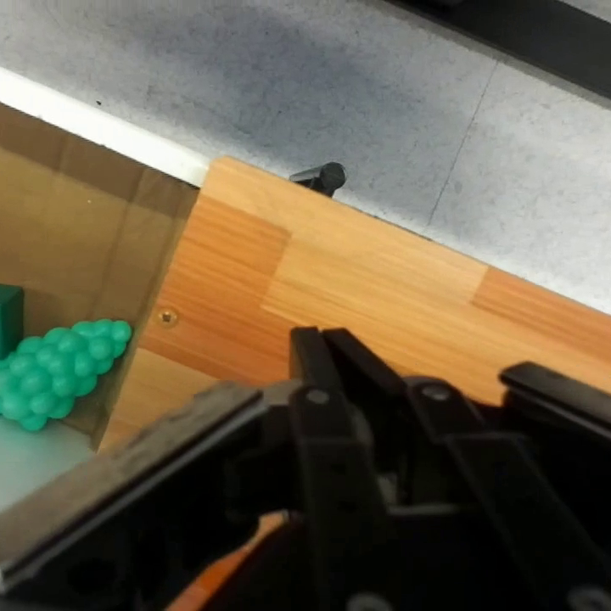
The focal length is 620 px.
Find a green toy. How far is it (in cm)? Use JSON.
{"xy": [46, 374], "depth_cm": 30.2}
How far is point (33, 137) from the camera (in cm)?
29.6
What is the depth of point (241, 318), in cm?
22.2
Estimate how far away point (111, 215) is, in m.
0.302
